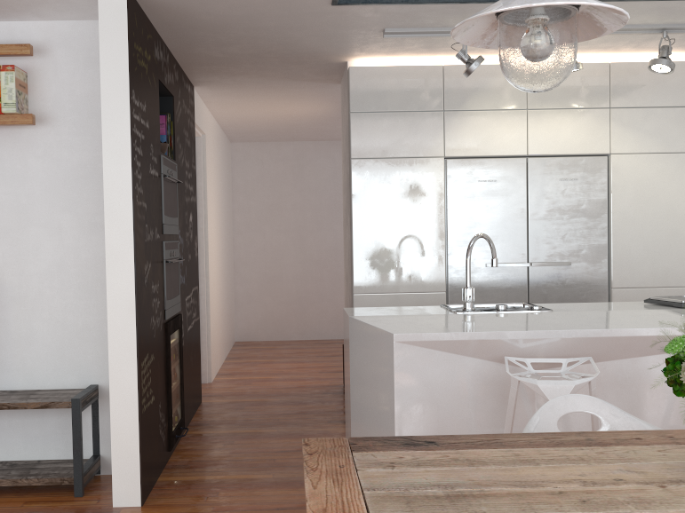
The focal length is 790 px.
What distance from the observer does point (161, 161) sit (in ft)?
14.9

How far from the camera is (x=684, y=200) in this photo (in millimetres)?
5475

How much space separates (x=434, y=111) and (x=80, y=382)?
9.45 ft

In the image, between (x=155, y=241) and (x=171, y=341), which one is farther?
(x=171, y=341)

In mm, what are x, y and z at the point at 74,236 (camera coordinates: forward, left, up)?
(4274, 1475, 110)

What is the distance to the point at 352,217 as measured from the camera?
5.34m

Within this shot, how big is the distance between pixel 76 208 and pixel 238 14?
54.0 inches

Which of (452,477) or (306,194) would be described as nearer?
(452,477)

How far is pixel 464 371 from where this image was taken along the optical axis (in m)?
3.52

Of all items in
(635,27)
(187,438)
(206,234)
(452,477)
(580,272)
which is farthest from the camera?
(206,234)

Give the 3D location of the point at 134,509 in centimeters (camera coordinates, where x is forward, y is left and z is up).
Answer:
(375, 100, -122)

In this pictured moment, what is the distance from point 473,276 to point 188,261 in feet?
6.62

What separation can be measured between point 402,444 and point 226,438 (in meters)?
3.16

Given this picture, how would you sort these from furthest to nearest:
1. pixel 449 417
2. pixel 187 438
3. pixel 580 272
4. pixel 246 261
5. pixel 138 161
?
pixel 246 261 → pixel 580 272 → pixel 187 438 → pixel 138 161 → pixel 449 417

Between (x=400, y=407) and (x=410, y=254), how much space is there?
2.04 m

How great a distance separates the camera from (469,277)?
402cm

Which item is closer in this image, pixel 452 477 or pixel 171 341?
pixel 452 477

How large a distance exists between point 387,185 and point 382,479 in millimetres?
3670

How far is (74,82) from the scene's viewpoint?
426cm

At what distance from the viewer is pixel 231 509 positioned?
3754mm

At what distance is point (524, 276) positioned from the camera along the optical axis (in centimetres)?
543

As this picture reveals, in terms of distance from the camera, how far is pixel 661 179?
215 inches

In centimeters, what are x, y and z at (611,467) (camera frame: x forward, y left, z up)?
(191, -64, -51)
